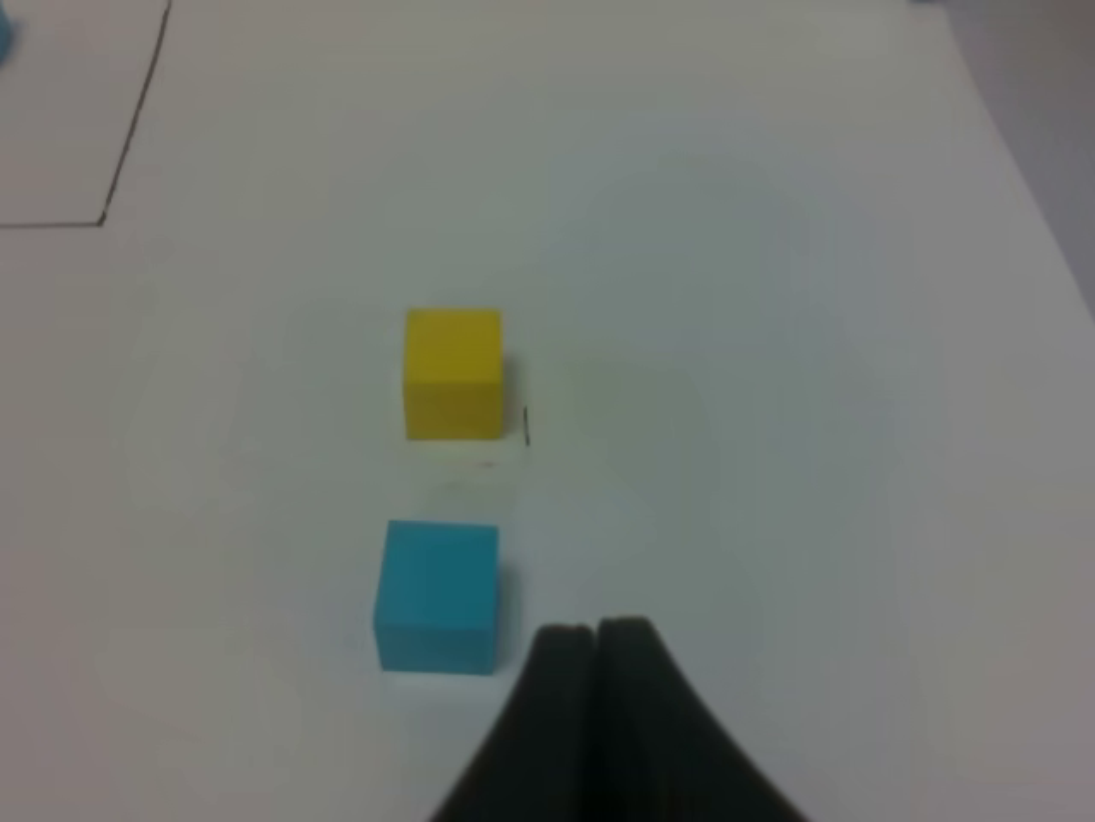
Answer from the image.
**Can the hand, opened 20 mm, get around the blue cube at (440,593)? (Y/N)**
N

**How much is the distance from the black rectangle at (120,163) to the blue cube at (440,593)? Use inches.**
13 in

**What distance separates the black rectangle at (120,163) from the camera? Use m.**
0.54 m

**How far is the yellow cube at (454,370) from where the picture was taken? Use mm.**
411 mm

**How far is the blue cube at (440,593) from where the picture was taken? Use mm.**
351 mm

